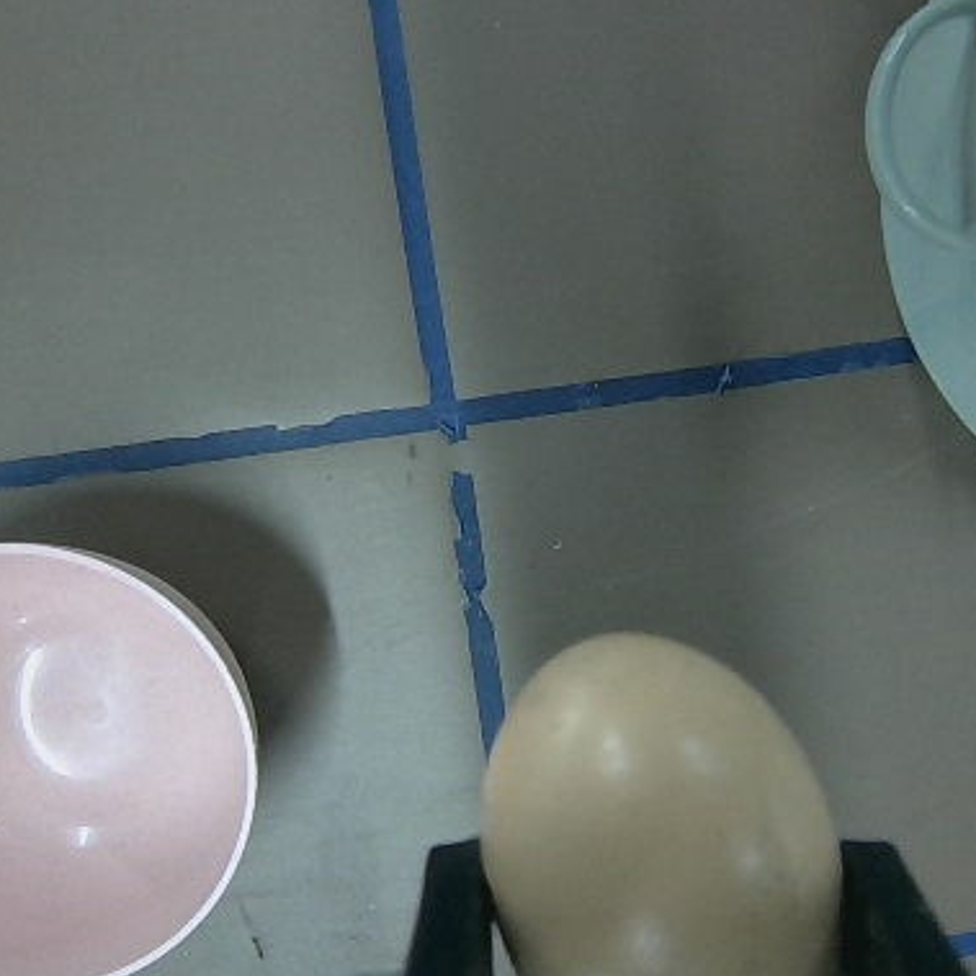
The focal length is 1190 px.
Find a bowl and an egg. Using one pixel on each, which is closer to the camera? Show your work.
Bowl: pixel (21, 737), depth ≈ 43.5 cm
Egg: pixel (660, 866), depth ≈ 13.6 cm
Comparison: 13.6 < 43.5
Answer: egg
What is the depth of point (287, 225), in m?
0.430
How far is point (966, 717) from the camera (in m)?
0.464
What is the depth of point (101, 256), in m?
0.427
